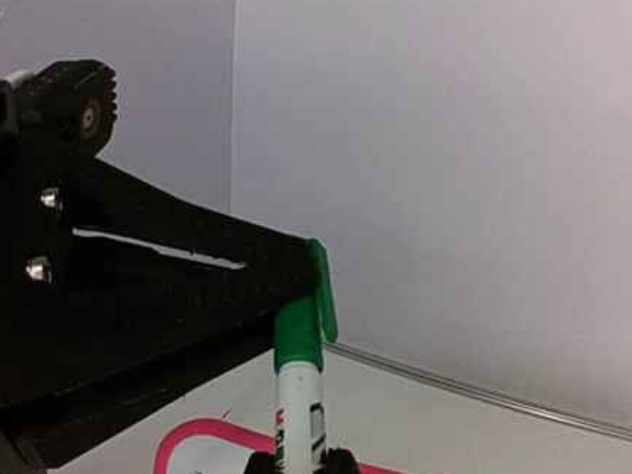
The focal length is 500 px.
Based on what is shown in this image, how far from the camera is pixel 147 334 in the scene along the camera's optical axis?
0.091 meters

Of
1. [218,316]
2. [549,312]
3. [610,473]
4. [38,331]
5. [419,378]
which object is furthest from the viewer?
[419,378]

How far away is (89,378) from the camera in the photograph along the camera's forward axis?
3.41 inches

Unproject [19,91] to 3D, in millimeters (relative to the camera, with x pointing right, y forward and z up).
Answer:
(-96, 139, 46)

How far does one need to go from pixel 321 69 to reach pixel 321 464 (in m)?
0.627

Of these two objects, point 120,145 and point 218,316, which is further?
point 120,145

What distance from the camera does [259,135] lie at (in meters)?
0.733

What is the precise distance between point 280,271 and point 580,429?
2.140 ft

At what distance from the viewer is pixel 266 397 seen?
619 mm

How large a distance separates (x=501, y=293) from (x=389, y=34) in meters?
0.360

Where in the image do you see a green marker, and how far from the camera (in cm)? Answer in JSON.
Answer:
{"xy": [299, 426], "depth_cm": 9.2}

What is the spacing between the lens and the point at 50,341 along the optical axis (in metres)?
0.078

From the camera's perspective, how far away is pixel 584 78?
497mm

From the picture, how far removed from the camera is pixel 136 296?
0.093 meters

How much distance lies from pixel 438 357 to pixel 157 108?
51.4 cm

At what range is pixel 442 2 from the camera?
54.8cm

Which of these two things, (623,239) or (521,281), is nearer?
(623,239)

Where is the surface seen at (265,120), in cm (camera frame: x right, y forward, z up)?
(-7.3, 72.0, 16.9)

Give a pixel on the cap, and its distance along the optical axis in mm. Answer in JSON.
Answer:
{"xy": [305, 309], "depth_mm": 117}
